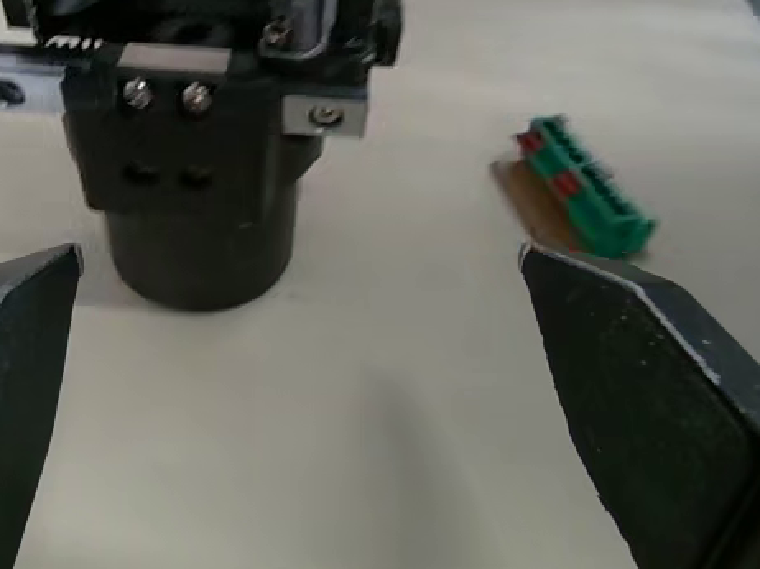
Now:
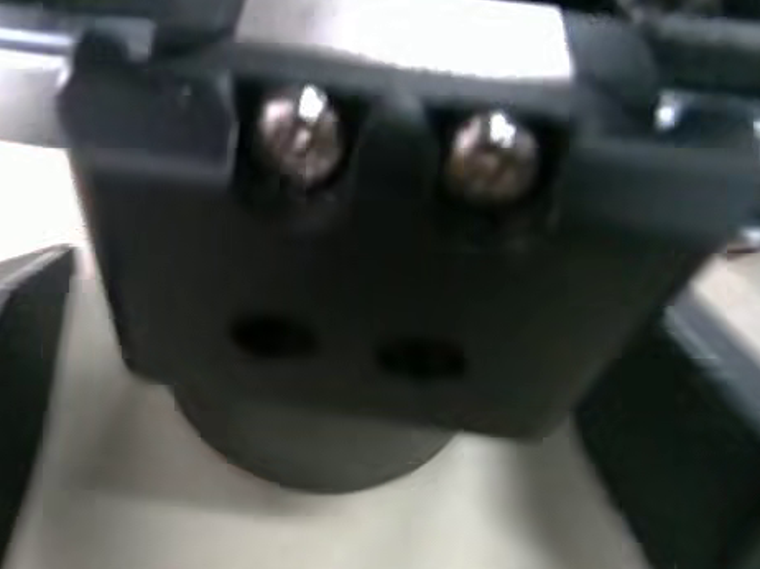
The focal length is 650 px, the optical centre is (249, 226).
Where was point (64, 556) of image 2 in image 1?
[86, 362]
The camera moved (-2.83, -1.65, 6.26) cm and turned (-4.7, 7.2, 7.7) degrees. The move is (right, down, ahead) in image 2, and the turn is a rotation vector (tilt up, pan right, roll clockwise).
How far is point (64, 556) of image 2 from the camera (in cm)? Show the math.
Match in image 1: (86, 362)
Lens distortion: small
With the camera's turn undone = (86, 362) rotated by (4.7, -7.2, -7.7) degrees = (16, 338)
Shift in y = 338 - 556 = -218 px
Pixels from centre = 338 - 226 = 112 px
Depth = (focal length * move down - pixels from centre * move ahead) / shift = (650 * (-1.65) - 112 * 6.26) / (-218) = (-1072.5 - 701.12) / (-218) = -1773.62 / (-218) = 8.1 cm
